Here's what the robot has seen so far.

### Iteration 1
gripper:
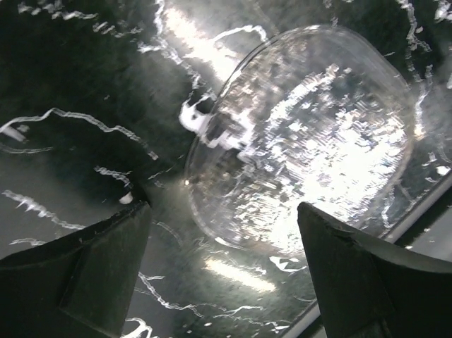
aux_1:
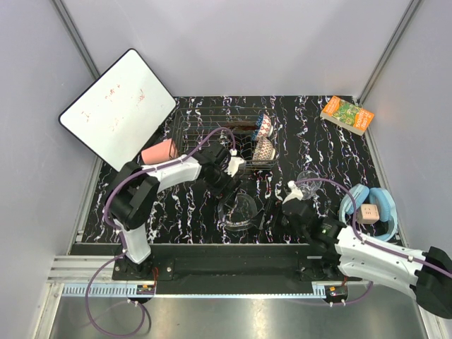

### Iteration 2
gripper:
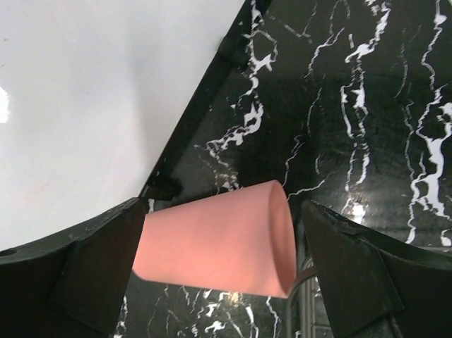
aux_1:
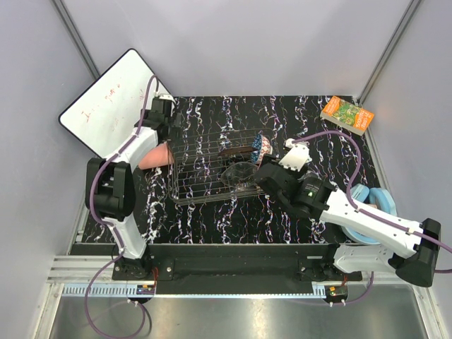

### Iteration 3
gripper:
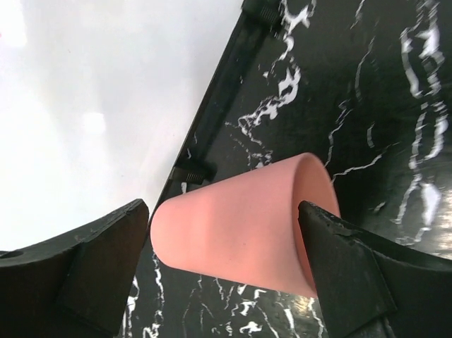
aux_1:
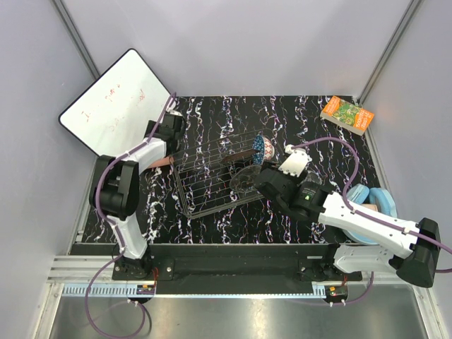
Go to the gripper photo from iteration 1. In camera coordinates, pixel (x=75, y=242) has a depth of 3.4in.
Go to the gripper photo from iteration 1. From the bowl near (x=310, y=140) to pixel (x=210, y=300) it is 5.4in.
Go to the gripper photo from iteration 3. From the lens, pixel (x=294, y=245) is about 5.3in away.
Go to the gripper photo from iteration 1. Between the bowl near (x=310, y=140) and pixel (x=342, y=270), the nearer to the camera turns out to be pixel (x=342, y=270).
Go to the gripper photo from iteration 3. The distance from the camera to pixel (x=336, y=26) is 7.7in.
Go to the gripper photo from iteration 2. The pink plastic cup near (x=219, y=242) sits 7.7in from the camera.
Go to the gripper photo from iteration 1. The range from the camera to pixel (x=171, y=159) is 5.7in.
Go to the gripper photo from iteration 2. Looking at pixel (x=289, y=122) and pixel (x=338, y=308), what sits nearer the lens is pixel (x=338, y=308).
